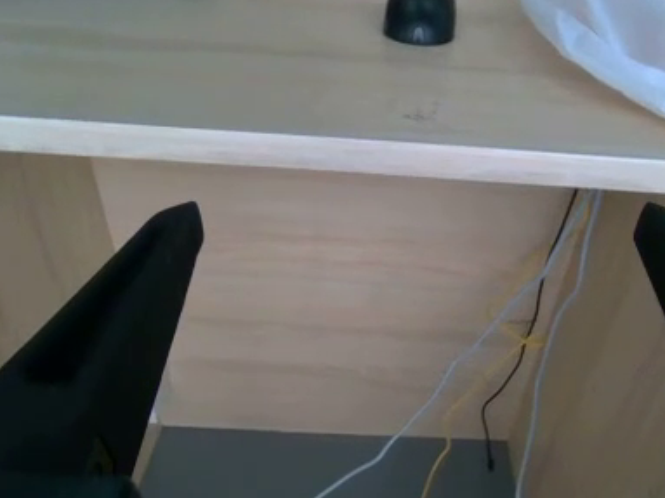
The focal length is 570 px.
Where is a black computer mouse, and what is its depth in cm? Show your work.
Position in the image: (419, 25)
Edges: (386, 13), (455, 13)
Apparent size = 455 - 386 = 69 px
Real size ≈ 4.6 cm
Depth = focal length * real size / apparent size = 570 * 4.6 / 69 = 38.0 cm
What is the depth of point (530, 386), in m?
0.985
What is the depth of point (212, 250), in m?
0.856
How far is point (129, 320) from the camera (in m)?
0.092
